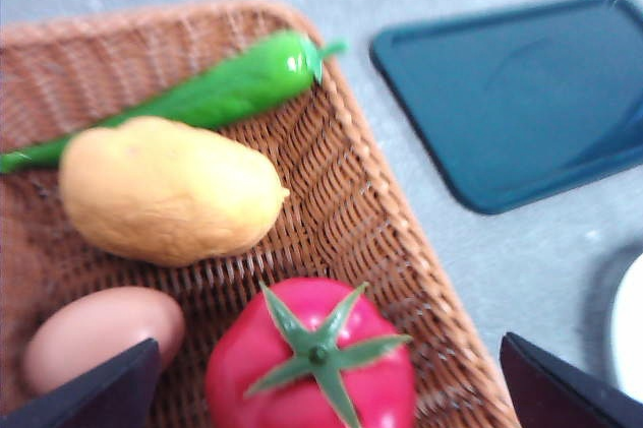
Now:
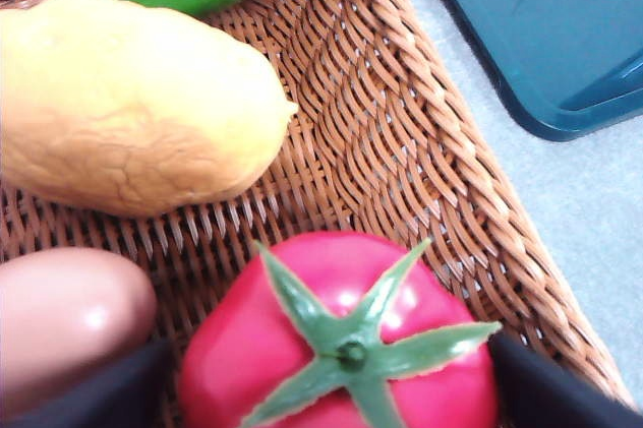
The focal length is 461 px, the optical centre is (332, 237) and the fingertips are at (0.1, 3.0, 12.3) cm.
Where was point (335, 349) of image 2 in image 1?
[307, 351]
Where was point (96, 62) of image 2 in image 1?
[160, 166]
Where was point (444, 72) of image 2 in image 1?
[388, 173]
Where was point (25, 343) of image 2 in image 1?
[99, 351]
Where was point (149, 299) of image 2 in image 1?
[182, 323]
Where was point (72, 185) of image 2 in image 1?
[134, 244]
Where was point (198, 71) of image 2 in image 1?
[225, 172]
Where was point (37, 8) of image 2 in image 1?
[122, 130]
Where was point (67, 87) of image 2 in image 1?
[141, 182]
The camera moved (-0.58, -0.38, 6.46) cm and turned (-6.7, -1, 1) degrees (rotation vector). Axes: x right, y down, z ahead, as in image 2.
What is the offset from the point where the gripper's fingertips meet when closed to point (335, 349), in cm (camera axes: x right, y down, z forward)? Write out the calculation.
Match in image 1: (307, 351)
Lens distortion: small
With the camera's turn undone = (307, 351) rotated by (6.7, 1, -1) degrees = (317, 295)
Shift in y = 295 − 349 = -54 px
Pixels from centre = 295 − 237 = 58 px
Depth = (focal length × move down − pixels from centre × move ahead) ÷ shift = (461 × (-0.38) − 58 × 6.46) ÷ (-54) = (-175.18 − 374.68) ÷ (-54) = -549.86 ÷ (-54) = 10.2 cm
Right of the camera = (x − centre x) × depth ÷ focal length = (335 − 332) × 10.2 ÷ 461 = 0.1 cm
Down from the camera = (y − centre y) × depth ÷ focal length = (349 − 237) × 10.2 ÷ 461 = 2.5 cm
From the fingertips = (right, down, depth) − fingertips = (0.1, 2.5, 10.2) − (0.1, 3.0, 12.3) = (0.0, -0.5, -2.1) cm
Between the fingers? maybe
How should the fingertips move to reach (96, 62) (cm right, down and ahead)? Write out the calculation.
Match in image 1: (160, 166)
Lens distortion: small
With the camera's turn undone = (160, 166) rotated by (6.7, 1, -1) degrees = (163, 113)
Shift in x = 163 − 96 = 67 px
Pixels from centre = 163 − 332 = -169 px
Depth = (focal length × move right − pixels from centre × move ahead) ÷ shift = (461 × (-0.58) − (-169) × 6.46) ÷ 67 = (-267.38 − (-1091.74)) ÷ 67 = 824.36 ÷ 67 = 12.3 cm
Right of the camera = (x − centre x) × depth ÷ focal length = (96 − 332) × 12.3 ÷ 461 = -6.3 cm
Down from the camera = (y − centre y) × depth ÷ focal length = (62 − 237) × 12.3 ÷ 461 = -4.7 cm
From the fingertips = (right, down, depth) − fingertips = (-6.3, -4.7, 12.3) − (0.1, 3.0, 12.3) = (-6.4, -7.7, 0.0) cm
Between the fingers? no
